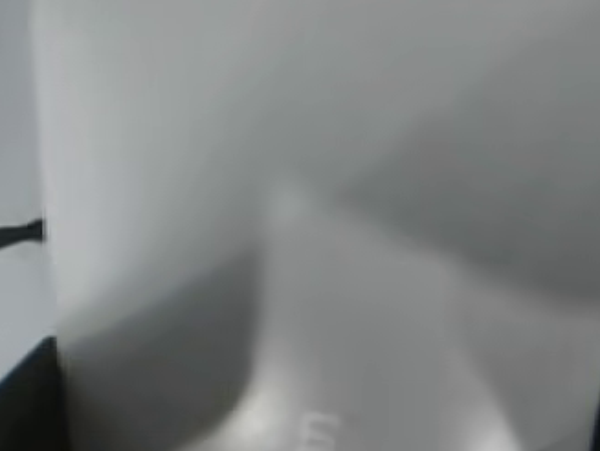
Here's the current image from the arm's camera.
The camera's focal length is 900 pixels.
Measured from the camera, the eraser at (340, 217) is 9 cm away.
The z-distance from the camera to the spot at (63, 292) is 10 cm.
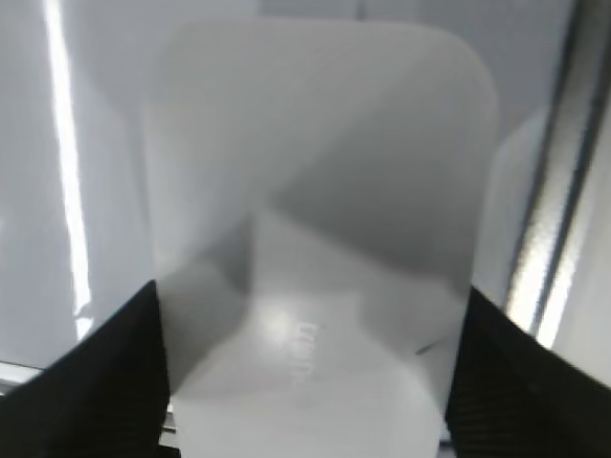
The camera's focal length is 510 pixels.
Measured from the camera, the eraser at (317, 222) is 9 cm away.
The z-distance from the camera to the spot at (460, 304) is 10 cm.
